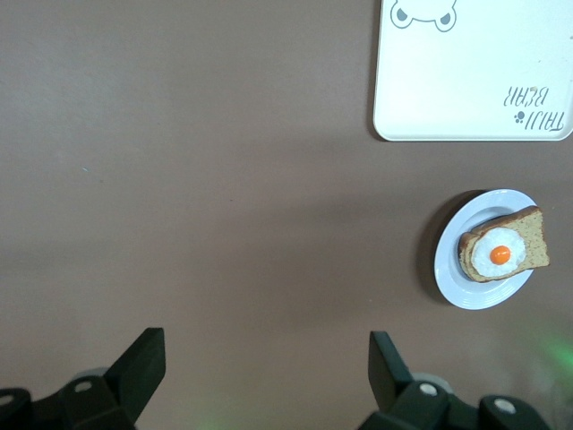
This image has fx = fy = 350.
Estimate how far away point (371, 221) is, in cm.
56.0
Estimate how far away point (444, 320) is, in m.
0.654
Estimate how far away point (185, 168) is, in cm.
47.0
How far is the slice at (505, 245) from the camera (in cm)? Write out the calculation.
Real span ≈ 14.5 cm
Edge pixels: (460, 260), (544, 234)
Apparent span = √((544 − 460)² + (260 − 234)²) = 88 px
Depth = focal length × real span / apparent span = 350 × 14.5 / 88 = 57.7 cm
